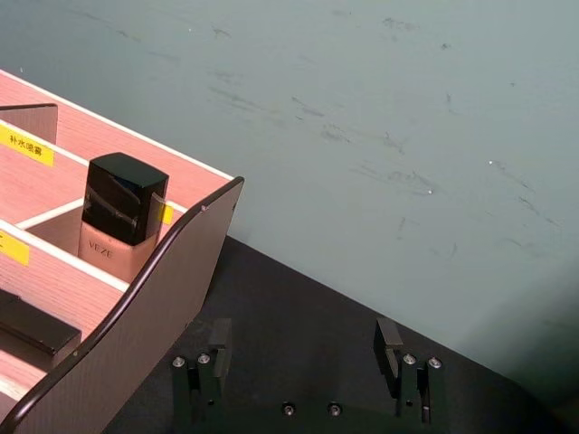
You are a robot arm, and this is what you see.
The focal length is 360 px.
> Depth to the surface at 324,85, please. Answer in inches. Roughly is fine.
15 inches, roughly.
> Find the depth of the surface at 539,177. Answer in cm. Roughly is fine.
Maybe 35 centimetres.
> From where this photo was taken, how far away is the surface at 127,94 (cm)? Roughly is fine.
Approximately 45 centimetres.
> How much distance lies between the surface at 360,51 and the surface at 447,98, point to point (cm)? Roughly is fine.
Looks like 10 centimetres.
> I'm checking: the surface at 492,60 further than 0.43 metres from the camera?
no
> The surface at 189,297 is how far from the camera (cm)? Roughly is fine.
Maybe 27 centimetres.
